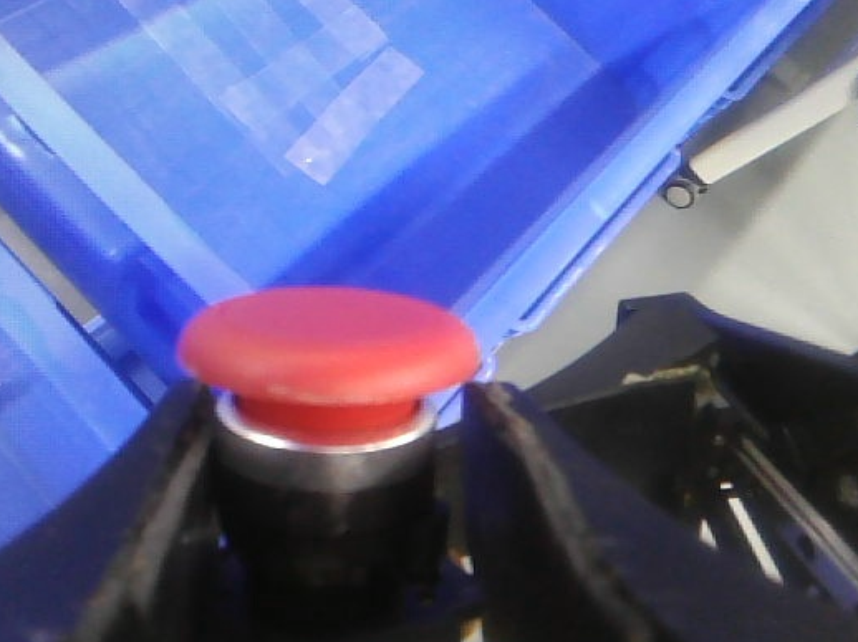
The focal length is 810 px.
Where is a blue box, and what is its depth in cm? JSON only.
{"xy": [219, 95], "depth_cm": 49.9}
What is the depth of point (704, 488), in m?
0.166
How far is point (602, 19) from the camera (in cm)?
58.5
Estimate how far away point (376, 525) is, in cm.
8.6
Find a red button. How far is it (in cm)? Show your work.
Location: (327, 364)
Endpoints: (186, 366), (477, 366)
Apparent size = 477 − 186 = 291 px
Actual size ≈ 3.3 cm
Distance = focal length × actual size / apparent size = 810 × 3.3 / 291 = 9.2 cm
